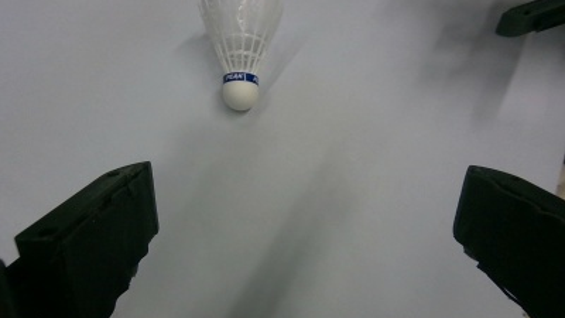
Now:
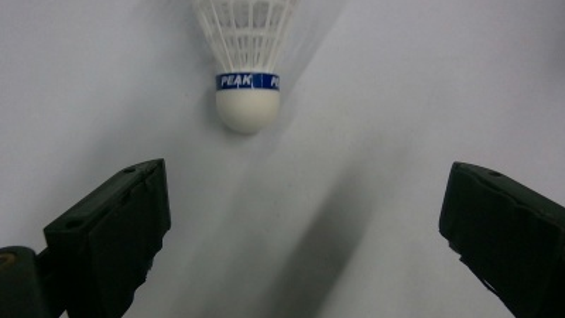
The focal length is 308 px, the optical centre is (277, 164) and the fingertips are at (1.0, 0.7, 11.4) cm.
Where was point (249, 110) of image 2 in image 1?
[242, 94]
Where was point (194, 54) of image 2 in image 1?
[210, 72]
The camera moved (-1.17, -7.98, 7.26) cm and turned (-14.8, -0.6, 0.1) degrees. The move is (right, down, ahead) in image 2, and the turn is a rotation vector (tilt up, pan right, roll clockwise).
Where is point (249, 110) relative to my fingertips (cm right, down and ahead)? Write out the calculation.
Match in image 1: (242, 94)
Lens distortion: small
With the camera's turn undone = (242, 94) rotated by (14.8, 0.6, -0.1) degrees = (242, 3)
Shift in y = 3 - 110 = -107 px
Pixels from centre = 3 - 164 = -161 px
Depth = (focal length * move down - pixels from centre * move ahead) / shift = (308 * (-7.98) - (-161) * 7.26) / (-107) = (-2457.84 - (-1168.86)) / (-107) = -1288.98 / (-107) = 12.0 cm
Right of the camera = (x - centre x) * depth / focal length = (249 - 277) * 12.0 / 308 = -1.1 cm
Down from the camera = (y - centre y) * depth / focal length = (110 - 164) * 12.0 / 308 = -2.1 cm
From the fingertips = (right, down, depth) - fingertips = (-1.1, -2.1, 12.0) - (1.0, 0.7, 11.4) = (-2.1, -2.8, 0.6) cm
Is that point where the fingertips would close? no
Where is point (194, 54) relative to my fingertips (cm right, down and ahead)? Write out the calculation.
Match in image 1: (210, 72)
Lens distortion: small
With the camera's turn undone = (210, 72) rotated by (14.8, 0.6, -0.1) degrees = (205, -24)
Shift in y = -24 - 54 = -78 px
Pixels from centre = -24 - 164 = -188 px
Depth = (focal length * move down - pixels from centre * move ahead) / shift = (308 * (-7.98) - (-188) * 7.26) / (-78) = (-2457.84 - (-1364.88)) / (-78) = -1092.96 / (-78) = 14.0 cm
Right of the camera = (x - centre x) * depth / focal length = (194 - 277) * 14.0 / 308 = -3.8 cm
Down from the camera = (y - centre y) * depth / focal length = (54 - 164) * 14.0 / 308 = -5.0 cm
From the fingertips = (right, down, depth) - fingertips = (-3.8, -5.0, 14.0) - (1.0, 0.7, 11.4) = (-4.8, -5.7, 2.6) cm
Is that point where the fingertips would close? no
